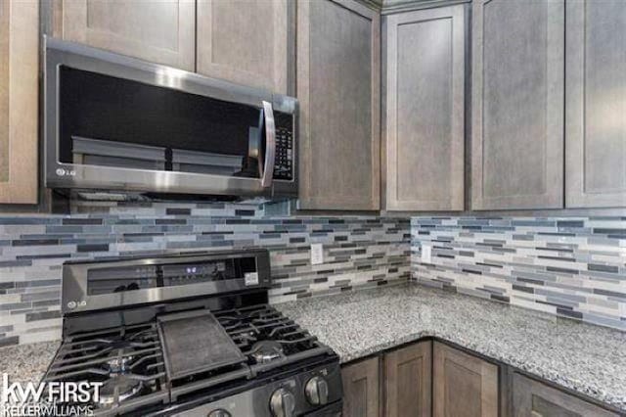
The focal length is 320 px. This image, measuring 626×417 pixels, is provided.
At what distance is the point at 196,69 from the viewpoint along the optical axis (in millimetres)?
1086

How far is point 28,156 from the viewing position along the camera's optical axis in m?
0.85

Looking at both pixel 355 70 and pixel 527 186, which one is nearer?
pixel 527 186

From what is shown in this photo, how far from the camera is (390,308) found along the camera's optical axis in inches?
60.7

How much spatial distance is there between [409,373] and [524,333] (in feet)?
1.55

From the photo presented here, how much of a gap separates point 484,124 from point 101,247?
5.37ft

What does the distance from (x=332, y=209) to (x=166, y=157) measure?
70cm

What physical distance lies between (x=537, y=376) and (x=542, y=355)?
10 cm

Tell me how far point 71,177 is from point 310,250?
3.67 feet

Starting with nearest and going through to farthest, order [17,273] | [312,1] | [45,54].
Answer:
[45,54], [17,273], [312,1]

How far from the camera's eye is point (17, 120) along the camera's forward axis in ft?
2.73

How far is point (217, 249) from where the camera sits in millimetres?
1454

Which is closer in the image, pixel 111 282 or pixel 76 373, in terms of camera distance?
pixel 76 373

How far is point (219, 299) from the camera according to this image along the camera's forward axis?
1.37 metres

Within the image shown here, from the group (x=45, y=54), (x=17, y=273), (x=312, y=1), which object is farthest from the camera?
(x=312, y=1)

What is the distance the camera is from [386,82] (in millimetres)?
1551

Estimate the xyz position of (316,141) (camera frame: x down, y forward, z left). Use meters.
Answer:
(-0.28, 1.35, -0.01)

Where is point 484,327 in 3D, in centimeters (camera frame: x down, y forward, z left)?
(48, 130, -70)

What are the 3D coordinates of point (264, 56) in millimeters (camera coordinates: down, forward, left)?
(-585, 1228, 186)

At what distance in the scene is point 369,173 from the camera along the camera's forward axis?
1517 mm

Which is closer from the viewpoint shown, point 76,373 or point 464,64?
point 76,373

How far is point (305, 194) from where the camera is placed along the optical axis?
132 centimetres

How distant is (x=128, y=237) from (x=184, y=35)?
0.78 metres
